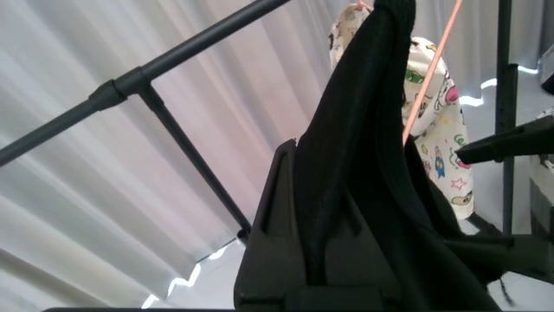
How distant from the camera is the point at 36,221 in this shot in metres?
1.039

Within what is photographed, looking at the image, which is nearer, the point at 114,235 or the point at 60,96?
the point at 60,96

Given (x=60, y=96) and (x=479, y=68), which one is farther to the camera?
(x=479, y=68)

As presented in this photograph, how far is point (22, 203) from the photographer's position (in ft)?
3.241

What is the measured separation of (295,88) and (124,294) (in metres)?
1.329

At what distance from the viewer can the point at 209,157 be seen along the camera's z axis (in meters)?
1.226

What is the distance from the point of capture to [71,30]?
815mm

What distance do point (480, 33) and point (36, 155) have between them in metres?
1.883

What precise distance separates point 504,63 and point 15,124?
1367mm

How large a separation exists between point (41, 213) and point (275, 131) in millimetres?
961

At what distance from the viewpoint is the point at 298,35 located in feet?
3.595

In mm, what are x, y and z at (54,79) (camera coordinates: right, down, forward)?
(-674, -239, 861)

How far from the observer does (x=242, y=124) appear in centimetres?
120.9

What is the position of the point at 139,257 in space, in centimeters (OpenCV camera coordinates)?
(-64.3, 48.4, 134.5)

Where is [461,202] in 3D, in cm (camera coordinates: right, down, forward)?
(36.3, 8.8, 54.0)

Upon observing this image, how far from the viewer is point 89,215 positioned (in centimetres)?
112.1

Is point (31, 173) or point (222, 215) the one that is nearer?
point (31, 173)

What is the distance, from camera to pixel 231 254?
1.533m

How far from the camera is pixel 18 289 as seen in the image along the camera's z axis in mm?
1147

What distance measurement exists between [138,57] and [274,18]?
489 mm

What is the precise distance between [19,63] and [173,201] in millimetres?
708
